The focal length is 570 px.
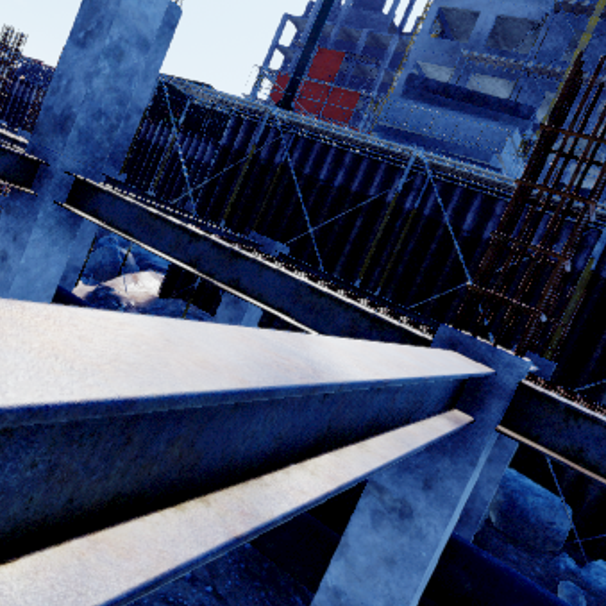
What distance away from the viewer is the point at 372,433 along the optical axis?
242cm

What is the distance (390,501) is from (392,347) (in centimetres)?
199

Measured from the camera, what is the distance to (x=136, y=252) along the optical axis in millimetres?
20631

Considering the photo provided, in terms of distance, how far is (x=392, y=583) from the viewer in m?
4.12

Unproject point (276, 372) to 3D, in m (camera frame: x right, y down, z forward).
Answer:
(-0.06, 0.14, 1.18)

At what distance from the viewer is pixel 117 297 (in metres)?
14.7

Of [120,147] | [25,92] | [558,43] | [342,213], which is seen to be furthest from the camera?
[25,92]

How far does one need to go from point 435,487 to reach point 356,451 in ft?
7.10

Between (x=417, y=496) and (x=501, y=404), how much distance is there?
2.85 ft

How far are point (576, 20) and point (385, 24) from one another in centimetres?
4050

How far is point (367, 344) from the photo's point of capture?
2337 mm

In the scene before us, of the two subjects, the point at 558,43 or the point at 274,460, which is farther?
the point at 558,43

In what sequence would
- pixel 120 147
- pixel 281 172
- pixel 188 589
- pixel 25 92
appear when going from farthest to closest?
pixel 25 92
pixel 281 172
pixel 120 147
pixel 188 589

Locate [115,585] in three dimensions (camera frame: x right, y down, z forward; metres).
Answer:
(-0.30, 0.45, 0.91)

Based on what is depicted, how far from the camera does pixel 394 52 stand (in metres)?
70.7

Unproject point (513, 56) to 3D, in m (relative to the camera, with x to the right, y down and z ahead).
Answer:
(13.28, -15.74, 36.92)

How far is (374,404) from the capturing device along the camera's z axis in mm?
2265

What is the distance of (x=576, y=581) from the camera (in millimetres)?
9914

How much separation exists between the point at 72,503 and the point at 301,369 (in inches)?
22.3

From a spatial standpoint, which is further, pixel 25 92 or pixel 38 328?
pixel 25 92

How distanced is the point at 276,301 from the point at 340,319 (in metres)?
0.63

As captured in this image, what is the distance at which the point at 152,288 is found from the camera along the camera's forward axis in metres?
17.7

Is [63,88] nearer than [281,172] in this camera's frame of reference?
Yes
